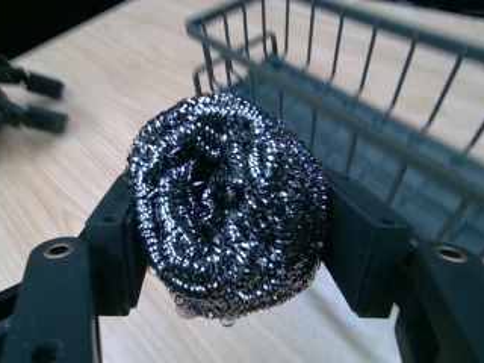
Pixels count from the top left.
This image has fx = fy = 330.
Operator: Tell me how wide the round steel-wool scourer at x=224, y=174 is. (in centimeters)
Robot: 4.9
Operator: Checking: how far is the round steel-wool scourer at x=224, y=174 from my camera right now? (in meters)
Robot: 0.083
